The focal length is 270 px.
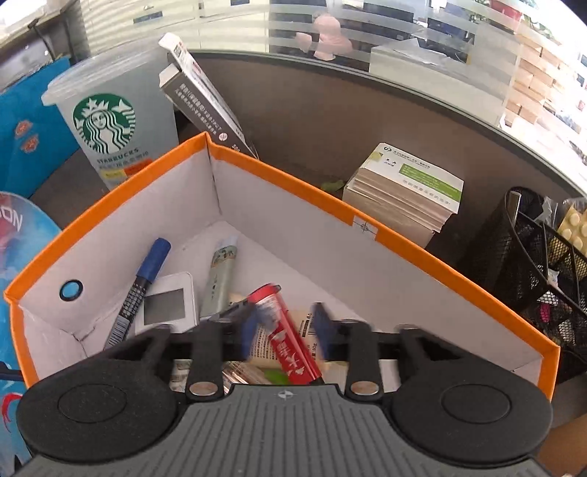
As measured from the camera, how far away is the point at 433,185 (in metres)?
0.210

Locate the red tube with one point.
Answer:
(289, 341)

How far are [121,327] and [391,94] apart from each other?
296 mm

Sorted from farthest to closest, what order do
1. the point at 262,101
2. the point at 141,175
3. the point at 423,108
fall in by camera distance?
the point at 262,101
the point at 423,108
the point at 141,175

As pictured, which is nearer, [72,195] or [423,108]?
[423,108]

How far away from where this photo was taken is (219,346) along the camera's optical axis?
0.259 feet

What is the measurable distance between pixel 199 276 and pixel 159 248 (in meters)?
0.043

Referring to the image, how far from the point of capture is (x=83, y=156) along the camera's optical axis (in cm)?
38.5

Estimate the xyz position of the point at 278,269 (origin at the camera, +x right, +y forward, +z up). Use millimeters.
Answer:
(-4, 235, -22)

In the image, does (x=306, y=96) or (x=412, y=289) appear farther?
(x=306, y=96)

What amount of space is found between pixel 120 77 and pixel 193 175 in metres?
0.122

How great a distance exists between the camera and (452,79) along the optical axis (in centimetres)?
16.6

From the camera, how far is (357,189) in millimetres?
242

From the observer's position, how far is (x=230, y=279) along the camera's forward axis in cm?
21.5

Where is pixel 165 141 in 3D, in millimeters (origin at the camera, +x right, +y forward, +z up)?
(-135, 278, 117)

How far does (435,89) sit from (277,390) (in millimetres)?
249

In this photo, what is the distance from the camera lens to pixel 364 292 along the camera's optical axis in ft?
0.583

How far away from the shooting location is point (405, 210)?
22.2 cm
